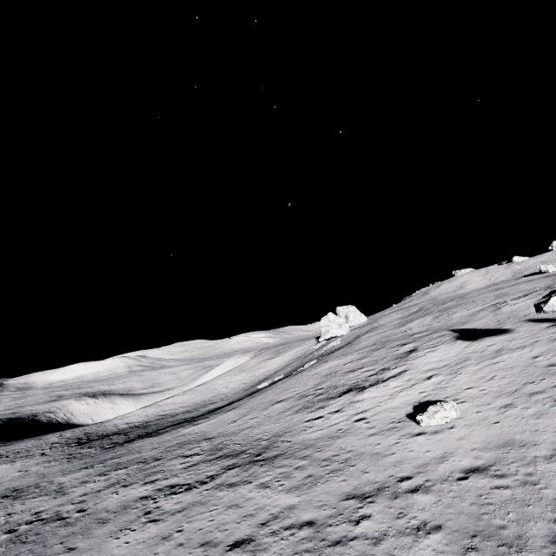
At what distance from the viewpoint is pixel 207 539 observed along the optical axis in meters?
10.3

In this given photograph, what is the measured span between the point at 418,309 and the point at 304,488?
49.2 meters

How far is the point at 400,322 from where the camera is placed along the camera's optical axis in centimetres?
4462

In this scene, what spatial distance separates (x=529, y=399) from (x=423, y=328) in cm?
2093

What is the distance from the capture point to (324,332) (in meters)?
62.8

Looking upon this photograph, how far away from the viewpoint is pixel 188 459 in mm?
19453

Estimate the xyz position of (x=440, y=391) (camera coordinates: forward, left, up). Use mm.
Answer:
(15852, -9288, -6464)

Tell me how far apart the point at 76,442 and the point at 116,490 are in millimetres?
35628

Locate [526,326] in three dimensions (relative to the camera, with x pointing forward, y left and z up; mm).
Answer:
(20625, -18466, -3577)

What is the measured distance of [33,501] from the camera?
20.2m

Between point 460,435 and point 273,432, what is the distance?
11533 millimetres

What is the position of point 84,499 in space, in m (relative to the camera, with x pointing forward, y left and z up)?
(18.00, 12.52, -14.32)

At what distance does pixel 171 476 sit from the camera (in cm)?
1736

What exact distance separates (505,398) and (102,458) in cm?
3483

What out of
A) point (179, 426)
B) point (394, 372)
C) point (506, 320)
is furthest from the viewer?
point (179, 426)

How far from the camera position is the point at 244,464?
15.6 meters

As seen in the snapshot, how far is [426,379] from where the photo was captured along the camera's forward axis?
59.6 feet

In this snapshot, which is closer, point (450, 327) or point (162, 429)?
point (450, 327)

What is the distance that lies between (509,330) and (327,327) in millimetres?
42676

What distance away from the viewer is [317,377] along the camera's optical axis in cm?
2836

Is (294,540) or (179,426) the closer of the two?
(294,540)

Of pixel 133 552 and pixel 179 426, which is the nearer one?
pixel 133 552

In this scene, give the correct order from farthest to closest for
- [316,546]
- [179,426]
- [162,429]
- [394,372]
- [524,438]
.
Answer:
[162,429] > [179,426] > [394,372] > [524,438] > [316,546]
